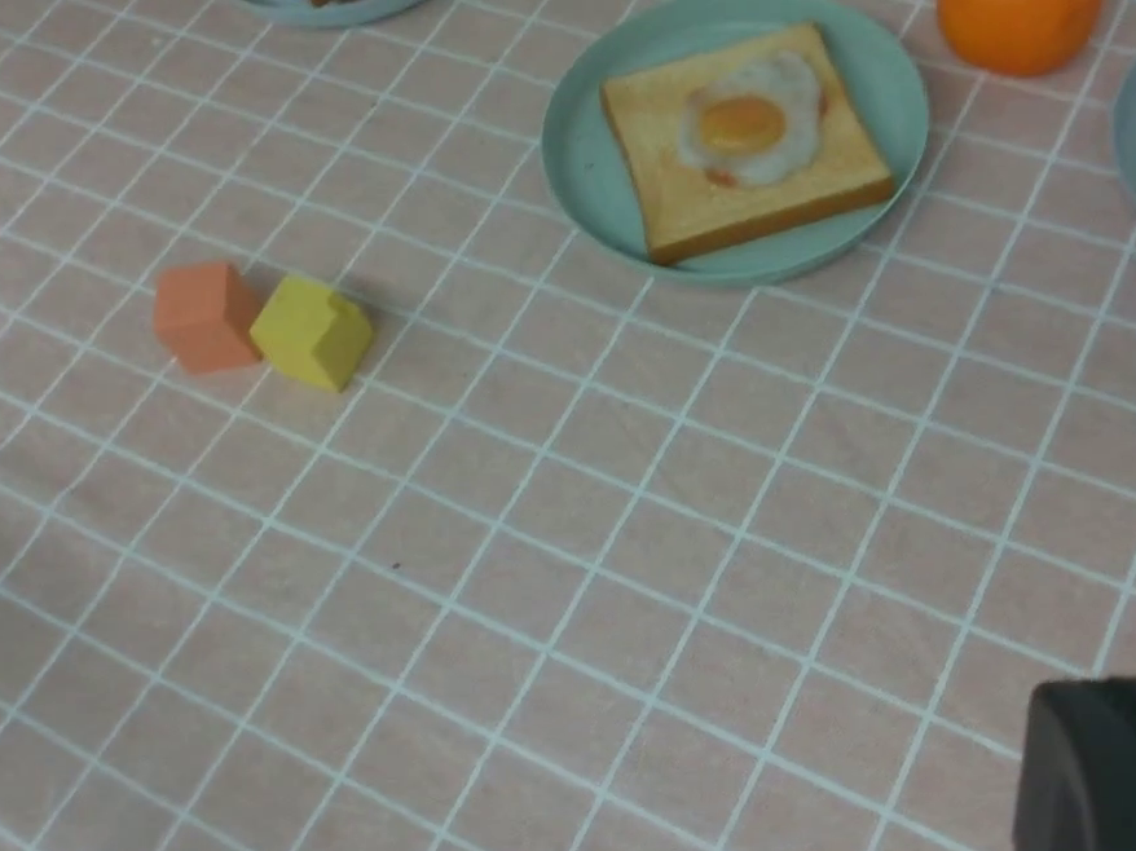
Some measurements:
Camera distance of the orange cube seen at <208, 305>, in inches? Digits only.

20.4

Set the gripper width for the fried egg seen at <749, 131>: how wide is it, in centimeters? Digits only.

7.4

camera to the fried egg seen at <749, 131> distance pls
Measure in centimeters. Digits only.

54.6

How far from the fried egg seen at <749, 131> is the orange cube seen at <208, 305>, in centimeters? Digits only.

25.7

